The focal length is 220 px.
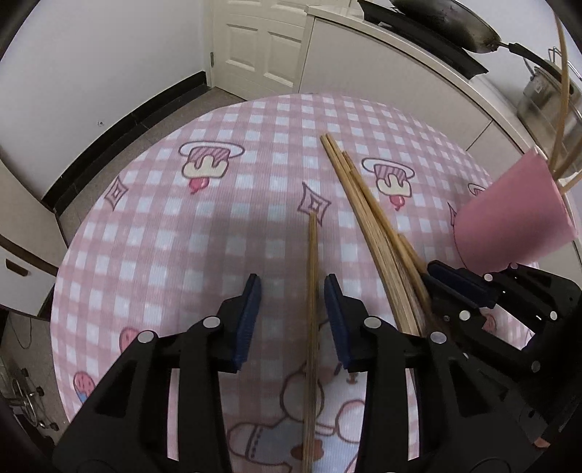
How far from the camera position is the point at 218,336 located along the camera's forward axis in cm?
7.4

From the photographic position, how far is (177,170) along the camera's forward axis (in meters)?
0.151

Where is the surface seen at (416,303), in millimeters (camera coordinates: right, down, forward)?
(83, 53, 129)

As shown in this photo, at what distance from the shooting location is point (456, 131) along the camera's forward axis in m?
0.303

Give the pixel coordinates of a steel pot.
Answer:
(546, 98)

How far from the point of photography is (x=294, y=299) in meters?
0.124

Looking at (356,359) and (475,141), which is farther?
(475,141)

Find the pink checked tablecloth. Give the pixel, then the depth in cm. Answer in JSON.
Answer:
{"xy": [152, 203], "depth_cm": 13.6}

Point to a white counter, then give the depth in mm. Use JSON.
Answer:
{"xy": [400, 61], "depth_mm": 279}

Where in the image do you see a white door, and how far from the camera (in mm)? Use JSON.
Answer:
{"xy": [262, 43], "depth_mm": 869}

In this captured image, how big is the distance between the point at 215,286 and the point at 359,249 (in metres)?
0.093

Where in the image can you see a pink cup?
(509, 215)

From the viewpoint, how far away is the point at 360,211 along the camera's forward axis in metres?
0.155

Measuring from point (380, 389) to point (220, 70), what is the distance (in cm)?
158.8

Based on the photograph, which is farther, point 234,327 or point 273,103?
point 273,103

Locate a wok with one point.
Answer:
[447, 18]

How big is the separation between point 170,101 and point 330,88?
127.2cm

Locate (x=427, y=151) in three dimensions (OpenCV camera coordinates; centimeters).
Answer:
(14.6, -7.9, 20.5)

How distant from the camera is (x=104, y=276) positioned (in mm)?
107

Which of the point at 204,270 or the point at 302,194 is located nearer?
the point at 204,270

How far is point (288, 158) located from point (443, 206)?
146 millimetres

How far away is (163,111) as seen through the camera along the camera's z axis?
3.688 ft

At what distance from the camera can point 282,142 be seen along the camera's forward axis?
0.176 m
